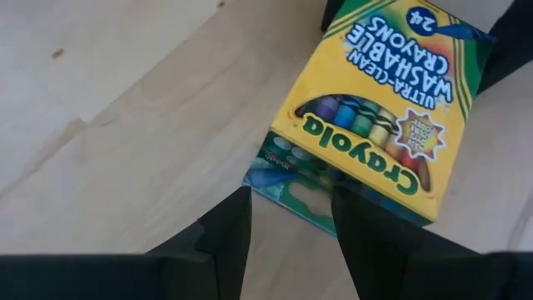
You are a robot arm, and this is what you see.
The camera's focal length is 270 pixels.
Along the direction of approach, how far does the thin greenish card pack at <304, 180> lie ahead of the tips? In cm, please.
0.8 centimeters
